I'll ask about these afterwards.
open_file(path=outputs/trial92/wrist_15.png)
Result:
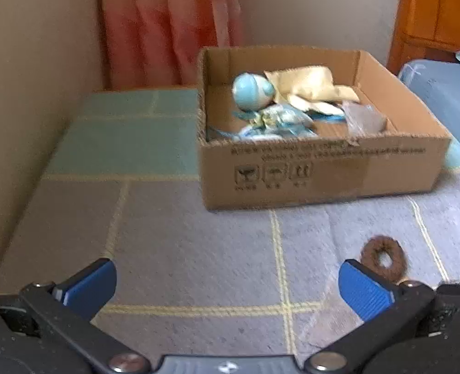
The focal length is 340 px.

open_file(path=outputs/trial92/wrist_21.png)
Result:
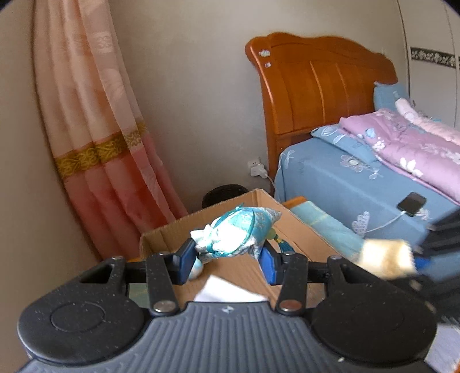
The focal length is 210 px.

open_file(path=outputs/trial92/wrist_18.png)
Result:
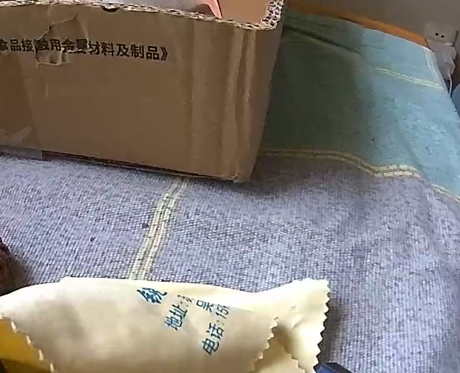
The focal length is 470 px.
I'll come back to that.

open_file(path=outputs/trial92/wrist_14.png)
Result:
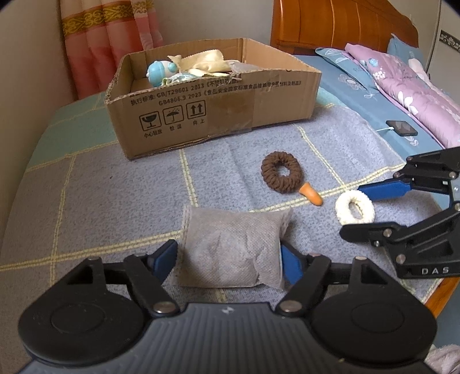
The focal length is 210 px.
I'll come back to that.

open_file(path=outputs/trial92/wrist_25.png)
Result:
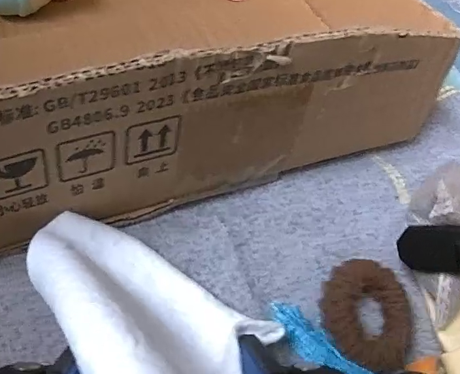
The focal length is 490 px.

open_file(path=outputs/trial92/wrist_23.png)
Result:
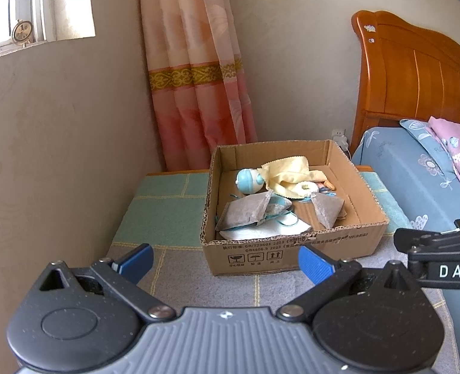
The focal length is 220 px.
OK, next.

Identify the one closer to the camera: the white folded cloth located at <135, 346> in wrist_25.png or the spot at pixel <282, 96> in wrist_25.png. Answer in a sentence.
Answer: It looks like the white folded cloth located at <135, 346> in wrist_25.png is nearer.
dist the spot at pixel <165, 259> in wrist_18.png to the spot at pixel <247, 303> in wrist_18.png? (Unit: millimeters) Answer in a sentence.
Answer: I'd say 41 millimeters.
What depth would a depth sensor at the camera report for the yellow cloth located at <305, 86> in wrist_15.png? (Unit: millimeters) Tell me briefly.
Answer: Approximately 439 millimeters.
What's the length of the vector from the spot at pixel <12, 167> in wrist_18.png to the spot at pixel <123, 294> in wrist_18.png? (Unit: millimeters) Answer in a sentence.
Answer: It comes to 125 millimeters.
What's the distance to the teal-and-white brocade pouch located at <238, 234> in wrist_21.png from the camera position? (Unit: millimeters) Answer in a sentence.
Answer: It's about 129 millimeters away.
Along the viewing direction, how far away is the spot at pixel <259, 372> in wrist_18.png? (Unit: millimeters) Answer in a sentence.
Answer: The spot at pixel <259, 372> in wrist_18.png sits about 138 millimeters away.
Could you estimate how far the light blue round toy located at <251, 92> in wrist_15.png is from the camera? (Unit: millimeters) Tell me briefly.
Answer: 402 millimeters from the camera.
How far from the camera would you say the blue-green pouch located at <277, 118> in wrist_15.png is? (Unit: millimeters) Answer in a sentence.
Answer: Its depth is about 354 millimeters.
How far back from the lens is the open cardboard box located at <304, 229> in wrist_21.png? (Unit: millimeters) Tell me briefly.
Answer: Maybe 319 millimeters.
